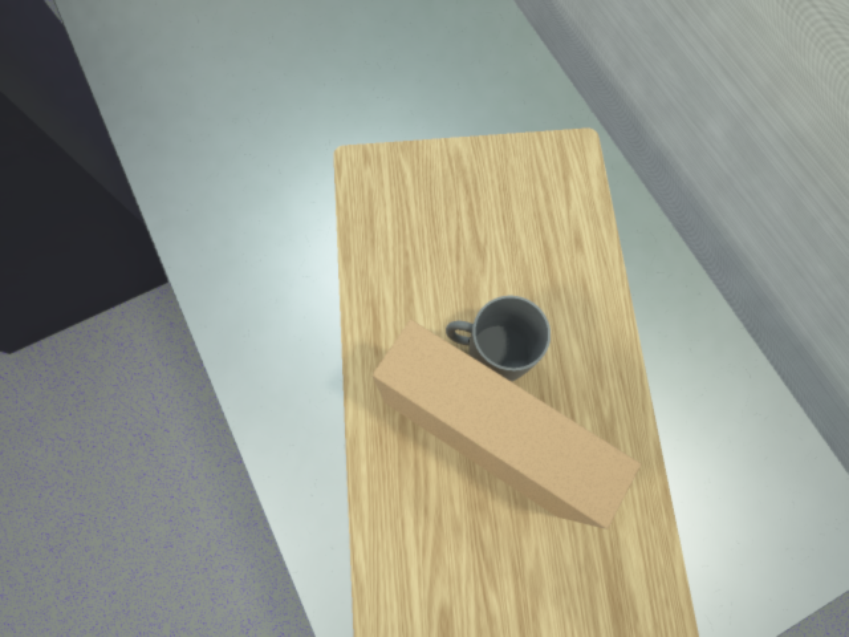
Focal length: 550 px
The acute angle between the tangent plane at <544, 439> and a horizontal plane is 0°.
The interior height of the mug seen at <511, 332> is 9 cm.
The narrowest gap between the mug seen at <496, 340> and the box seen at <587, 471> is 2 cm.
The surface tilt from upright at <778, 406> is 90°.
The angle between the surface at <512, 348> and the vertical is 90°.
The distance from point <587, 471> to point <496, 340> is 23 cm.
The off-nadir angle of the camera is 17°.
